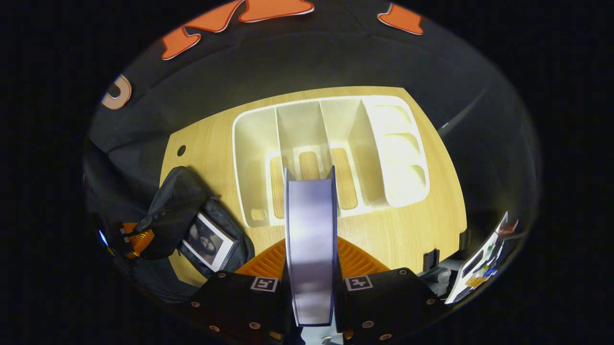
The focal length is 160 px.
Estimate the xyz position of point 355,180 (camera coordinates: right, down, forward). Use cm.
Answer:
(12.0, 1.0, 37.6)

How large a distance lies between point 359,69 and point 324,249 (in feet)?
1.667

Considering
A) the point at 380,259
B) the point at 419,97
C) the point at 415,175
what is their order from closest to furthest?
the point at 415,175
the point at 380,259
the point at 419,97

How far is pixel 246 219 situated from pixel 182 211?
0.241 metres

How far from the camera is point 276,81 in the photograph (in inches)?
14.85

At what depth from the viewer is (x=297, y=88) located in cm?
43.0

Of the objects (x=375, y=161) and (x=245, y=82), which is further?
(x=245, y=82)

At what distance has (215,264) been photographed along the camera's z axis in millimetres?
303

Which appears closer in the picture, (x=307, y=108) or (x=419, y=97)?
(x=307, y=108)

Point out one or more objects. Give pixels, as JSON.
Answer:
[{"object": "white bookshelf", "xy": [331, 148]}]

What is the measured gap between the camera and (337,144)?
1.330 ft

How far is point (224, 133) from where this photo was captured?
1.493ft

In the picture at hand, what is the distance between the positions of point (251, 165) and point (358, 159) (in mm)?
250

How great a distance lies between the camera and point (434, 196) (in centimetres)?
33.6

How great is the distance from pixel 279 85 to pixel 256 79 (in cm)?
8.1

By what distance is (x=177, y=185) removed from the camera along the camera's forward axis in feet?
1.150

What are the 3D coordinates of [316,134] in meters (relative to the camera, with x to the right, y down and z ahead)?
(0.020, -0.116, 0.356)

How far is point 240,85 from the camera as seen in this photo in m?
0.354
